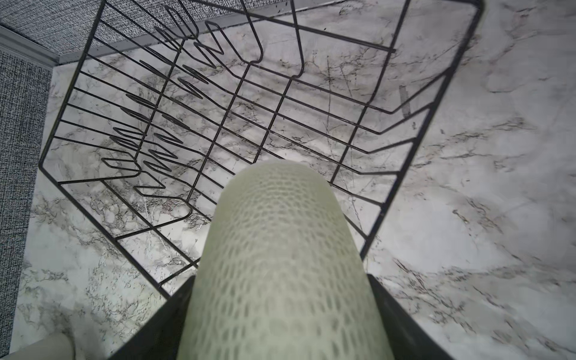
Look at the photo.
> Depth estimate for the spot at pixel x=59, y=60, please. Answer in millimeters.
559 mm
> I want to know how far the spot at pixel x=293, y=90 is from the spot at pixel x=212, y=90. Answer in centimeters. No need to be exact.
15 cm
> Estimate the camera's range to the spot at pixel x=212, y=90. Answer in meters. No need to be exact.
0.36 m
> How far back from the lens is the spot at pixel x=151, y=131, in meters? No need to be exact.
0.40 m
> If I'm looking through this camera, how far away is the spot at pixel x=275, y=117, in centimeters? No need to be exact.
31 cm
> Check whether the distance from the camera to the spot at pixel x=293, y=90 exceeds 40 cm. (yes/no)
No
